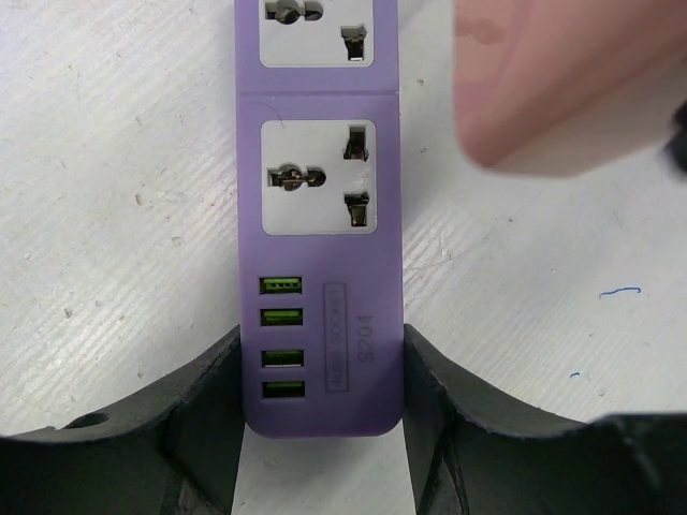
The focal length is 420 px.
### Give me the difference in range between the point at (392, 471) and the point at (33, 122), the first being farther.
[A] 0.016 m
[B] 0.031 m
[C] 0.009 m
B

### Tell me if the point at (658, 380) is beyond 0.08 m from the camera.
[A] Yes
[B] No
A

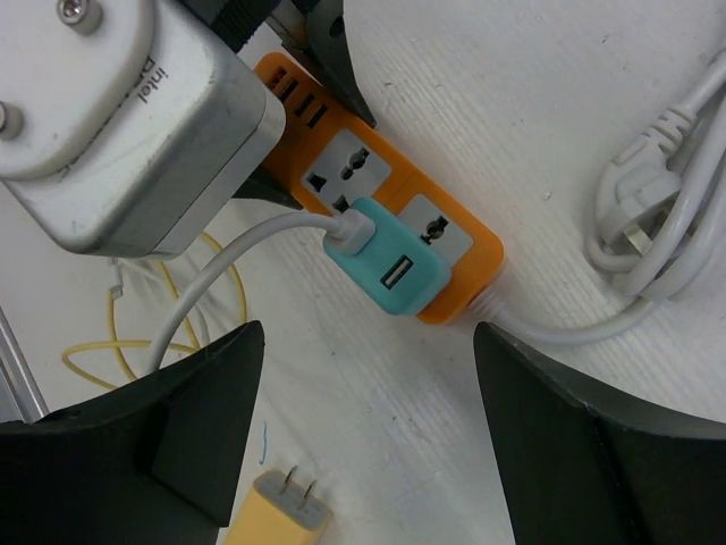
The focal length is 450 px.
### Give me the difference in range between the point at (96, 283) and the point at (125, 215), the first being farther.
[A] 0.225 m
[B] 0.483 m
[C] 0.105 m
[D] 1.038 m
A

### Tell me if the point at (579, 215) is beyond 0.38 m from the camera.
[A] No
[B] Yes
A

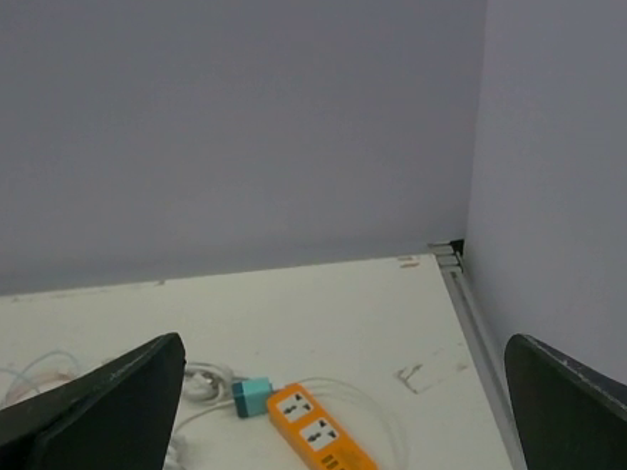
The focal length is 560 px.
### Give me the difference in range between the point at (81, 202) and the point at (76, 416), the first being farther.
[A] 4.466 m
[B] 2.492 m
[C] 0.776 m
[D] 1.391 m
C

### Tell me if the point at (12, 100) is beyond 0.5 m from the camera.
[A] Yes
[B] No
A

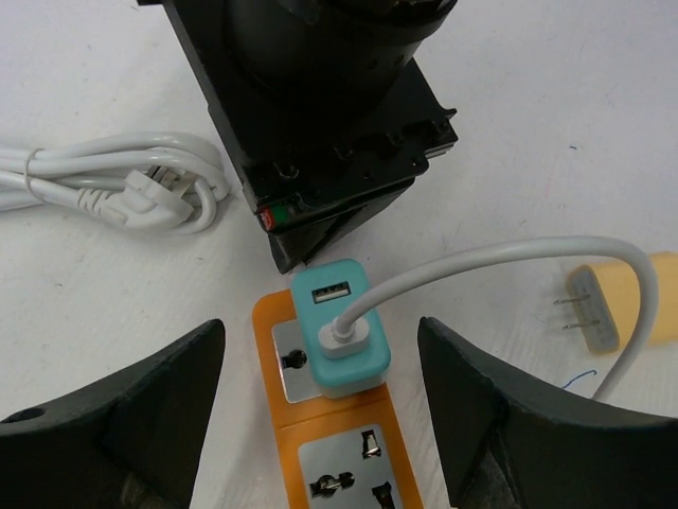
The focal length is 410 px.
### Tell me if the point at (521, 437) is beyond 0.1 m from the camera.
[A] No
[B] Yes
A

